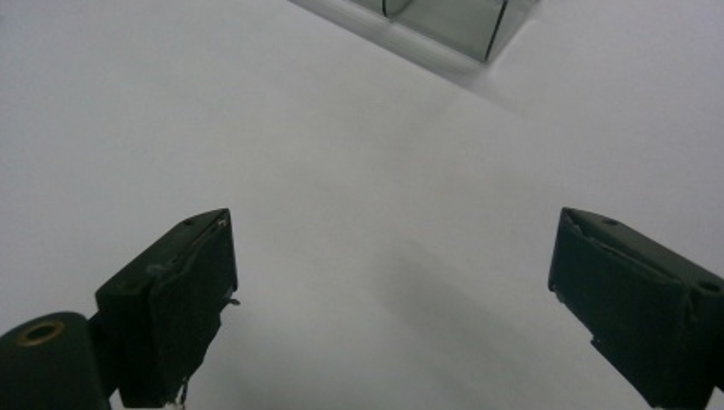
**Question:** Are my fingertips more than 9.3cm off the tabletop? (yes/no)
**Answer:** No

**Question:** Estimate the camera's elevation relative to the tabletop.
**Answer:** Approximately 15.4cm

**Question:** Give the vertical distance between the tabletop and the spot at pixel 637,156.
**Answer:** Approximately 0.0cm

